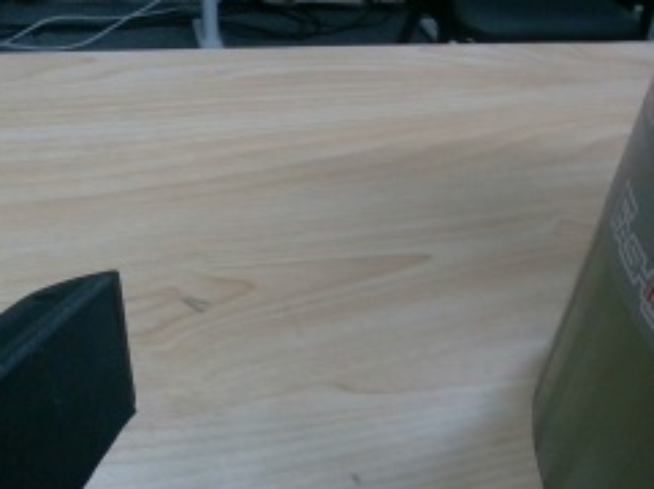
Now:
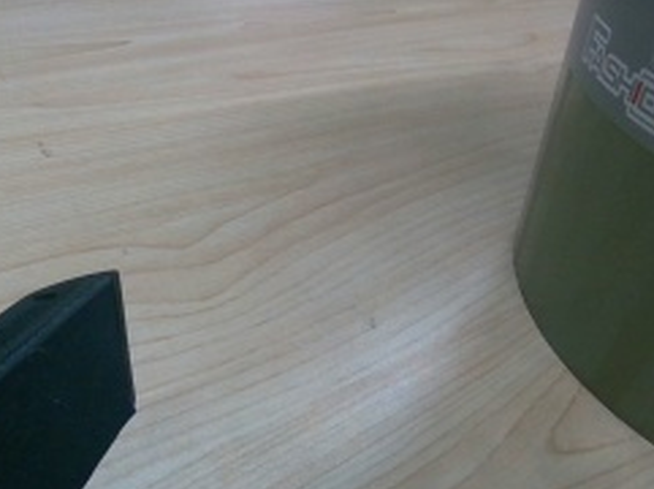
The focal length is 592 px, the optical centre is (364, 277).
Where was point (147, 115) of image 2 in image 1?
[479, 420]
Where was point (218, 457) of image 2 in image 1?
out of view
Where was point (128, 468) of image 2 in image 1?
out of view
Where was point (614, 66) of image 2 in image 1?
moved
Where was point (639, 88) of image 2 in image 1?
moved
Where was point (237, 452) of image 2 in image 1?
out of view
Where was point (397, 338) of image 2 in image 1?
out of view
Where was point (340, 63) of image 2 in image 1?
out of view
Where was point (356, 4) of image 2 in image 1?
out of view
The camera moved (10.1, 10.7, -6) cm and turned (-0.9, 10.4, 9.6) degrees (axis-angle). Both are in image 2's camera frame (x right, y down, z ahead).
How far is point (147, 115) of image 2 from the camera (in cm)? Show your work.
In image 1: (479, 420)
Lens distortion: small
Corrected for the turn = (479, 420) rotated by (0.9, -10.4, -9.6) degrees = (391, 395)
Parallax in y = 395 − 115 = 280 px
Pixels from centre = 395 − 277 = 118 px
Depth = (focal length × move down − pixels from centre × move ahead) / parallax = (592 × 10.7 − 118 × (-6)) / 280 = (6334.4 − (-708)) / 280 = 7042.4 / 280 = 25.2 cm
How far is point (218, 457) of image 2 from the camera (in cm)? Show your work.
In image 1: out of view, so can't triangulate
Depth by eye ≈ 14.2 cm
